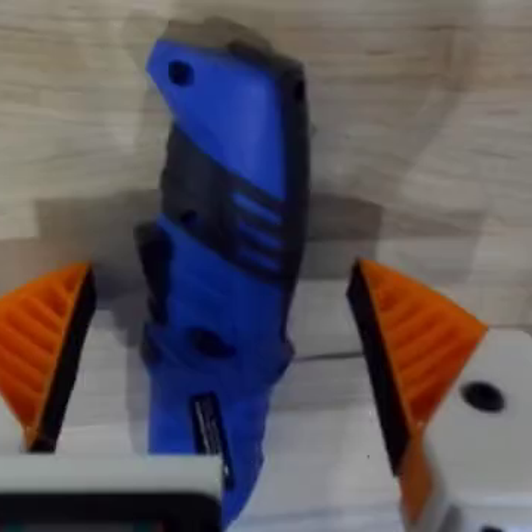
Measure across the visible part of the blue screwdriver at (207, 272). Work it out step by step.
True size ≈ 5.0 cm
Edge pixels: (142, 267), (297, 279)
Size in pixels = √((297 - 142)² + (279 - 267)²) = 155 px
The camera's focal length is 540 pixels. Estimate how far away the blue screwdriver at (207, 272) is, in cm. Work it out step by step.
Depth = focal length × true size / size in pixels = 540 × 5.0 / 155 = 17.4 cm
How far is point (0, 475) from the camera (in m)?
0.119
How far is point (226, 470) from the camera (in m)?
0.214
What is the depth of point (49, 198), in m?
0.187
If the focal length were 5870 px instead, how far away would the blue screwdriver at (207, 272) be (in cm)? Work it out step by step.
Depth = focal length × true size / size in pixels = 5870 × 5.0 / 155 = 189.4 cm
